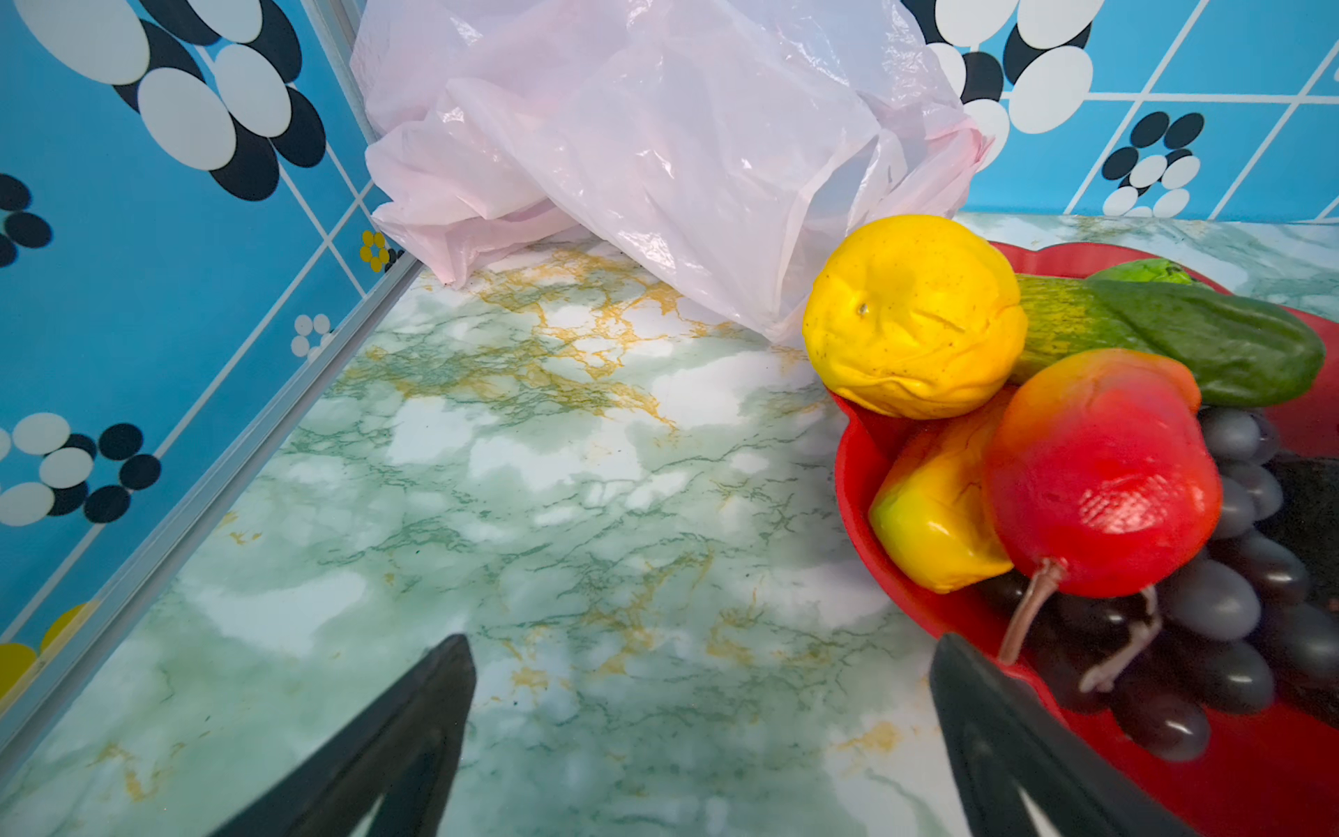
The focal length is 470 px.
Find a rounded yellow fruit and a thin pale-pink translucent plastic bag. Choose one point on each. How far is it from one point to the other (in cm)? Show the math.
Rounded yellow fruit: pixel (913, 315), depth ~ 15.3 cm
Thin pale-pink translucent plastic bag: pixel (834, 123), depth ~ 21.2 cm
Difference in the image plane ~ 9.1 cm
Depth difference = 21.2 - 15.3 = 5.9 cm
Distance = sqrt(difference in the image plane**2 + depth difference**2) = sqrt(9.1**2 + 5.9**2) = 10.8 cm
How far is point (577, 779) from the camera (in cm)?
15.0
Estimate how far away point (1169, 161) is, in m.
0.390
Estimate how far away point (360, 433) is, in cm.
24.3
